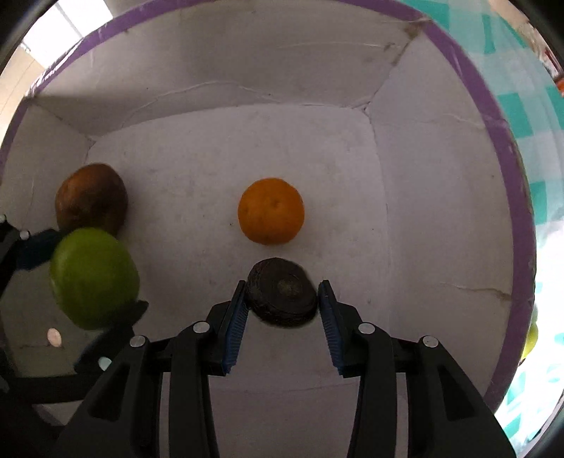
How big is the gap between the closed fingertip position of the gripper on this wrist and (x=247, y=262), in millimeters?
38

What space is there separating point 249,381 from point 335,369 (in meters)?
0.070

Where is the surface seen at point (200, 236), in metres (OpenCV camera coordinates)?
(-0.061, 0.001, 0.152)

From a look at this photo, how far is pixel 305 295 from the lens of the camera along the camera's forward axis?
0.111 m

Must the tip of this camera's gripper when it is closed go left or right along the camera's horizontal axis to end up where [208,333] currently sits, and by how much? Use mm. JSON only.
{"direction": "left", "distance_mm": 30}

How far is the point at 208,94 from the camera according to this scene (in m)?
0.144

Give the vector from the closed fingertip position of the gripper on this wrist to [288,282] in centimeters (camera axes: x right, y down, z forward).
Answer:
(0.2, -1.1, -1.5)

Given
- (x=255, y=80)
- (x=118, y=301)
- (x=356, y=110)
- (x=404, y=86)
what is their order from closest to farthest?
(x=118, y=301), (x=404, y=86), (x=255, y=80), (x=356, y=110)

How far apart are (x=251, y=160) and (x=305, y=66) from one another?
84mm

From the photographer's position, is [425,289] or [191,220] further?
[191,220]

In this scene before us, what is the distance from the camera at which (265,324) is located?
0.148 metres

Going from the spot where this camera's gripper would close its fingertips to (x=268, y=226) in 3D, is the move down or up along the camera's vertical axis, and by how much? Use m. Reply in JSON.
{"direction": "up", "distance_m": 0.041}

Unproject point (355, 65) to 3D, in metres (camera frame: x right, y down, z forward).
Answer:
(0.051, -0.120, 0.114)

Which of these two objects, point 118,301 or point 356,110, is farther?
point 356,110

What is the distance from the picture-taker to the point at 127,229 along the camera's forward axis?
0.488 feet

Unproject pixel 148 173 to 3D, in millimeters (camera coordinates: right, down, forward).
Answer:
(-115, -51, 153)

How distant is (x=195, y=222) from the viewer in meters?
0.152

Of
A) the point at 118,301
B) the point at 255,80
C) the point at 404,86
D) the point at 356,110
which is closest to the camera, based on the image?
the point at 118,301

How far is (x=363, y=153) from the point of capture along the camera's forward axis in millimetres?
163

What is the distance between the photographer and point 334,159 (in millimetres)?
161

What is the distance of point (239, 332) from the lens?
9.1cm

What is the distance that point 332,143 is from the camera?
0.533ft

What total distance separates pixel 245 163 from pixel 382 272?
136 mm

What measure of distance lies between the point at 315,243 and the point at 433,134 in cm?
11.1

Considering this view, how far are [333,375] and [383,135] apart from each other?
0.201m

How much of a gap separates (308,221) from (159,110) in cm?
16.4

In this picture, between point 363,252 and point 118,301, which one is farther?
point 363,252
